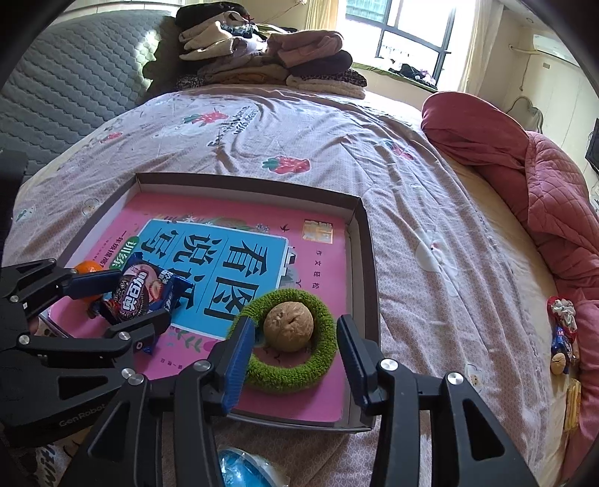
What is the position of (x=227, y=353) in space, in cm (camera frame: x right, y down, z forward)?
(-2.8, 3.7, 8.6)

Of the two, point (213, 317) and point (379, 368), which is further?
point (213, 317)

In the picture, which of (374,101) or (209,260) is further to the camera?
(374,101)

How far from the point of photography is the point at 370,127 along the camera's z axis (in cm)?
47.9

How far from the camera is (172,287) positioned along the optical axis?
0.152m

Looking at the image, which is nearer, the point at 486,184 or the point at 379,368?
the point at 379,368

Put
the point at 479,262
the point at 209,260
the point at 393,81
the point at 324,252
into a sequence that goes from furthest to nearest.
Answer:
1. the point at 393,81
2. the point at 479,262
3. the point at 324,252
4. the point at 209,260

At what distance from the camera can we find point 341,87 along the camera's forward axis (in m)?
0.830

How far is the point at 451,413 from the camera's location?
0.145ft

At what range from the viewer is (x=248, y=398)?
0.129 m

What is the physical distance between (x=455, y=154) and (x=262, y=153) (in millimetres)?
574

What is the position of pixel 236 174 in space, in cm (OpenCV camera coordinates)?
(-8.7, -12.5, 30.3)

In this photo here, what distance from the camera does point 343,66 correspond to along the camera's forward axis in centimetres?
75.9

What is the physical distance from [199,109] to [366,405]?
2.221ft

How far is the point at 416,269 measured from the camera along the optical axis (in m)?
0.224

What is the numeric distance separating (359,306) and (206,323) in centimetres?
12.1

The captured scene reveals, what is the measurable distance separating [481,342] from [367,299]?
5.66 inches

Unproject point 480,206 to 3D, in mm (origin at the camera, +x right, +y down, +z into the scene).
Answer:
(390, -119, 365)

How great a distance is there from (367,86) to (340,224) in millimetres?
2666

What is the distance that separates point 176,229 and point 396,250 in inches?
9.56

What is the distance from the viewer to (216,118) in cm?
43.6

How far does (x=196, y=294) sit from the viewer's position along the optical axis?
175mm

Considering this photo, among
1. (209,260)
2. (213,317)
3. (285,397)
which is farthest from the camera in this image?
(209,260)
